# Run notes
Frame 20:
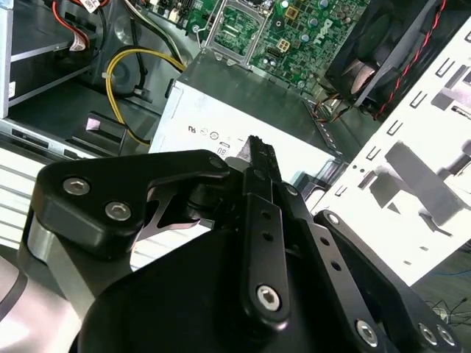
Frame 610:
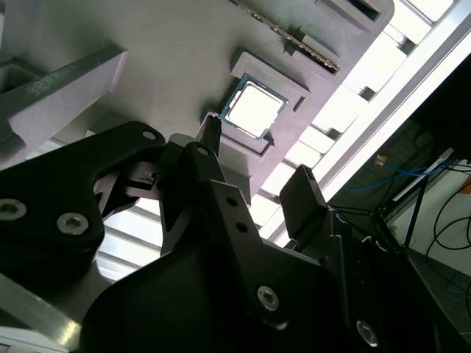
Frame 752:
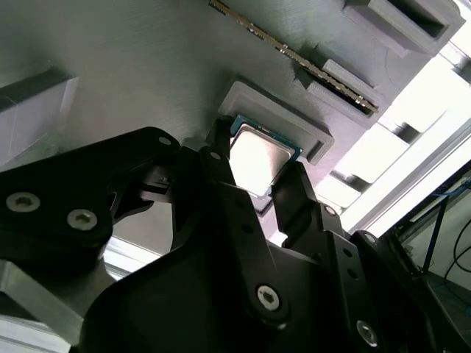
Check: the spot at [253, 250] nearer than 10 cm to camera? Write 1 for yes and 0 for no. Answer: 1
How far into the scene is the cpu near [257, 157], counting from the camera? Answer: 14.7 cm.
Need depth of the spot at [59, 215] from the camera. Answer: 6.6 cm.
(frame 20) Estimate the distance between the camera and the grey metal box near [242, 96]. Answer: 24.0 cm.
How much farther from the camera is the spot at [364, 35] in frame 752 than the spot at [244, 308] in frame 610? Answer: 6.9 cm.
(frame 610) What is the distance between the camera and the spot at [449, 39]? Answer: 20.3 cm.
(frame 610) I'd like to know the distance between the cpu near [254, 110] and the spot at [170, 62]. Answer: 6.7 cm.
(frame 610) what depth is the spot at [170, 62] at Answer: 20.3 cm.
